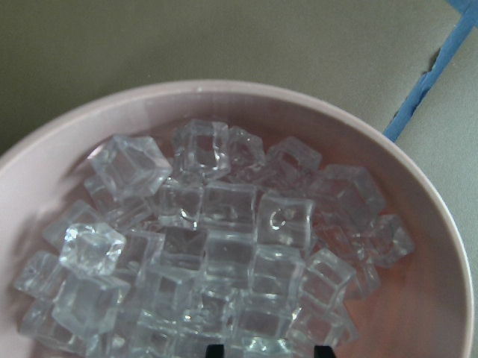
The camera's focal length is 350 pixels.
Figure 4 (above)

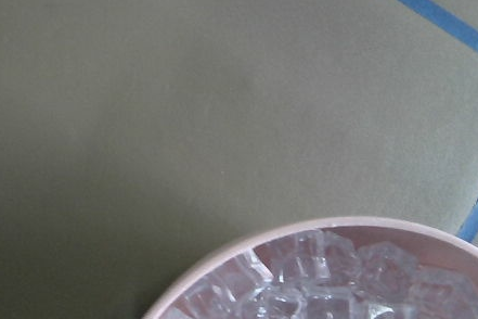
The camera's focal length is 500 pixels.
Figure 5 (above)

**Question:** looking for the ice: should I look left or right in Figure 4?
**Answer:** left

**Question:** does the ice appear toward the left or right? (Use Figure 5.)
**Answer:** right

